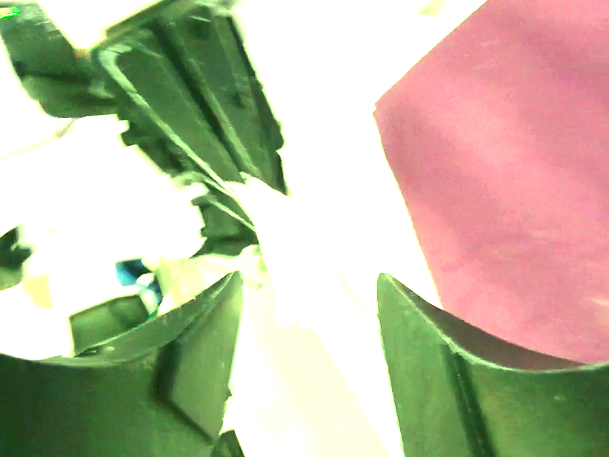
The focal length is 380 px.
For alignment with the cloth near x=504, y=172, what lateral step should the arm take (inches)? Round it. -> 6 inches to the right
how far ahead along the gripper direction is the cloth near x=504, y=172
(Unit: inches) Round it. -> approximately 6 inches
